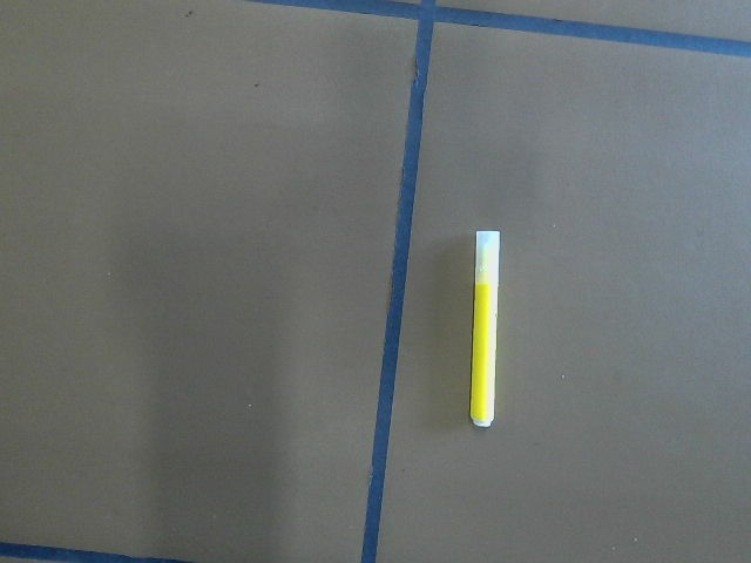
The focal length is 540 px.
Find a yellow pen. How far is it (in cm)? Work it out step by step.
Position in the image: (488, 239)
Opposite edges: (481, 426), (488, 231)
Size in the image = √((488 - 481)² + (426 - 231)²) = 195 px
Physical size ≈ 13.2 cm
Distance from the camera = focal length × physical size / size in the image = 540 × 13.2 / 195 = 36.6 cm
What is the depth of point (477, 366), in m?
0.370
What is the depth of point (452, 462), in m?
0.378
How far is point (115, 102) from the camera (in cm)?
36.6
